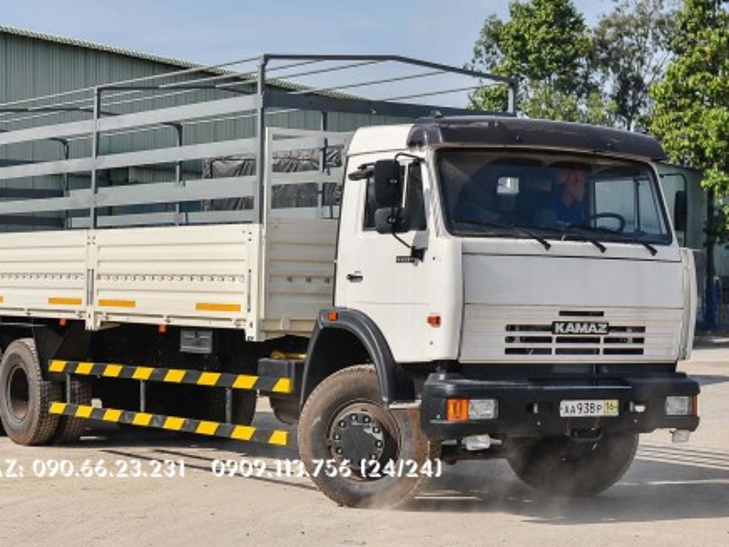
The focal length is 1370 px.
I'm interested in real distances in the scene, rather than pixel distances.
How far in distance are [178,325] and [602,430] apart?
372 cm

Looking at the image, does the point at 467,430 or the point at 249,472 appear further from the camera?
the point at 249,472

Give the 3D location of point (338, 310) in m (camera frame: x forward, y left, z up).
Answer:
(9.92, 0.19, -0.27)

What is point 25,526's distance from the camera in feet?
29.3

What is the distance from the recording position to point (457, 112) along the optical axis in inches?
455

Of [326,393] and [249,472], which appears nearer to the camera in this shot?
[326,393]

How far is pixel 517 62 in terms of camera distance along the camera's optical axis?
56.8 metres

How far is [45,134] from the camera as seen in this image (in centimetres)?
1372

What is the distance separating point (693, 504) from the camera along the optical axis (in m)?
10.4

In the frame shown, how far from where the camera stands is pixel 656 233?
10071 millimetres

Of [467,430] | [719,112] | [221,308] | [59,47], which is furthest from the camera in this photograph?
[719,112]

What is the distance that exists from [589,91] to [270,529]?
198ft

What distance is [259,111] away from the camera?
410 inches

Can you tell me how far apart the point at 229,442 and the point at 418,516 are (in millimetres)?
4821

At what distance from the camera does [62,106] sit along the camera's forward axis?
1411 cm

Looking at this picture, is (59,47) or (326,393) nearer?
(326,393)

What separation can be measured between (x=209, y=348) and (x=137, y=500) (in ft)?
5.42

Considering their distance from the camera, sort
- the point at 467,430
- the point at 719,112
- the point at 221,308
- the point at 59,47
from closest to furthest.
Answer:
the point at 467,430, the point at 221,308, the point at 59,47, the point at 719,112

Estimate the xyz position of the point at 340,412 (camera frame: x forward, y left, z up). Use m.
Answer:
(9.86, 0.18, -1.00)

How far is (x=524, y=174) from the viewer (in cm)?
970

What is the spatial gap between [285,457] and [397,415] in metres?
3.74

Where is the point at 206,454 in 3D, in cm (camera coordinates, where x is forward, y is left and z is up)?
(1302, 151, -173)

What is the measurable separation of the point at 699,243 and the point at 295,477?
45.4 metres
